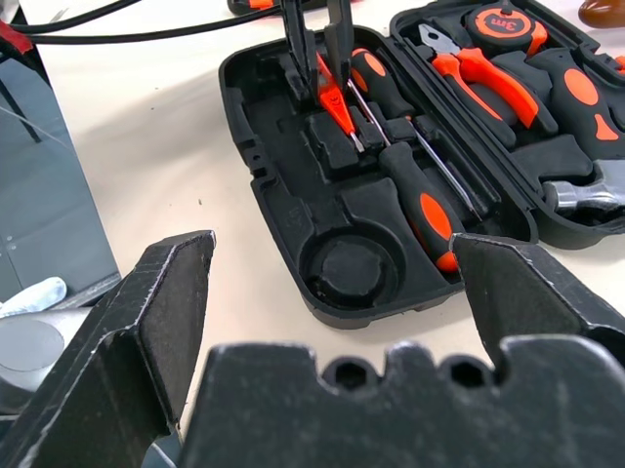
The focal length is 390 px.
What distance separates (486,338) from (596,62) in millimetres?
310

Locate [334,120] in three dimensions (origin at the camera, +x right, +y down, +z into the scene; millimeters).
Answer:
(18, -78, 273)

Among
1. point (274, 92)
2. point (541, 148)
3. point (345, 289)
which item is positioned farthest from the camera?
point (274, 92)

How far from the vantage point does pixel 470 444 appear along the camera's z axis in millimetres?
41

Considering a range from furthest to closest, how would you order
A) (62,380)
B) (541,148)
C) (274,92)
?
1. (274,92)
2. (541,148)
3. (62,380)

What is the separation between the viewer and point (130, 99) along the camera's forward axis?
33.0cm

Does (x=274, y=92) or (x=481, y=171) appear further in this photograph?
(x=274, y=92)

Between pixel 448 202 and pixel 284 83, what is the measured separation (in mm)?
161

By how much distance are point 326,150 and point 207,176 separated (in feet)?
0.29

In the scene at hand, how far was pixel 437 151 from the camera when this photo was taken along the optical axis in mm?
265

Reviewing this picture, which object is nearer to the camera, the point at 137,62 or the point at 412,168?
the point at 412,168

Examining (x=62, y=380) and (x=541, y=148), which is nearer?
(x=62, y=380)

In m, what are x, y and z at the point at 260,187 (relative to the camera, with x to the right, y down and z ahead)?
(-0.029, -0.026, 0.234)

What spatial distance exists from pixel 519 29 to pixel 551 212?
18.5cm

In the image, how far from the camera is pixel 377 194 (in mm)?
235

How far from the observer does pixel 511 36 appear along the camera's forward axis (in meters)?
0.31

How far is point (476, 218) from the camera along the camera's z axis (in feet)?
0.77

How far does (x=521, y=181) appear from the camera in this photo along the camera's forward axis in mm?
236

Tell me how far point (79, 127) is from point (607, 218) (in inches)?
15.10

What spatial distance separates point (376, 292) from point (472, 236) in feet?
0.39

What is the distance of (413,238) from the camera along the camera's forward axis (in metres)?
0.22

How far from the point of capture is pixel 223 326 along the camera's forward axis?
0.22 m

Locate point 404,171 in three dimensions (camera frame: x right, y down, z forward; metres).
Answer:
(0.061, -0.037, 0.244)
